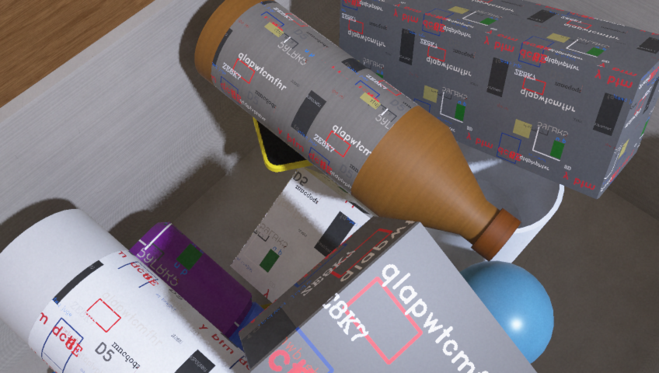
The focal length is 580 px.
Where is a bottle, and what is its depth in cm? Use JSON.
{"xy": [347, 121], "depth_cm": 32.9}
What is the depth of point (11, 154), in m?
0.332
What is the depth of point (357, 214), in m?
0.424
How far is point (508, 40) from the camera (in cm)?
32.2
